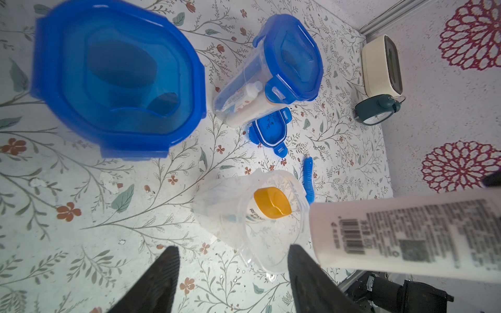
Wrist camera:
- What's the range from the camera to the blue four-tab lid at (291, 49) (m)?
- 0.185 meters
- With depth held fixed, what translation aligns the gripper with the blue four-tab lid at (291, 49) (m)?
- right by 0.056 meters, up by 0.098 meters
